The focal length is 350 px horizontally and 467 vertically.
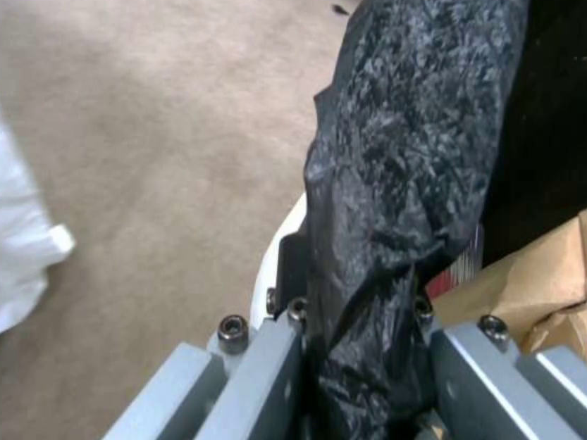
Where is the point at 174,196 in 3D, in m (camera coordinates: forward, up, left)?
(0.623, 0.031, 0.209)

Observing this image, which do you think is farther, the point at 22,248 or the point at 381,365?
the point at 22,248

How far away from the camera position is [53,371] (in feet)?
1.44

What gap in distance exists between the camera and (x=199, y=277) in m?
0.55

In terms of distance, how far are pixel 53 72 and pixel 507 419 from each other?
878mm

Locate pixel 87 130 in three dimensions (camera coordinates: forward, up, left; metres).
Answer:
(0.661, 0.125, 0.382)

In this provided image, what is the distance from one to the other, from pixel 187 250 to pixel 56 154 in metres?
0.27

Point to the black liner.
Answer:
(404, 140)

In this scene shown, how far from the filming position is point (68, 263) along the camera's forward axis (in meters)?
0.52

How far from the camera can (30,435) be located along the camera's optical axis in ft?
1.32

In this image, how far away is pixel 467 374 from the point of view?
0.09 metres

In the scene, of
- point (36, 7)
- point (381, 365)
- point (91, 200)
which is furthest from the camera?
point (36, 7)

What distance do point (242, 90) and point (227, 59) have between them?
0.10m

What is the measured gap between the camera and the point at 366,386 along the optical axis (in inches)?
3.56

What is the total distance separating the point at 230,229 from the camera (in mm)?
616

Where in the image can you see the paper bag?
(573,280)

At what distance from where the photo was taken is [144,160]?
65.1 cm

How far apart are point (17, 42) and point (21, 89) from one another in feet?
0.41

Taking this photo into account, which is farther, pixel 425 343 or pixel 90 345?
pixel 90 345
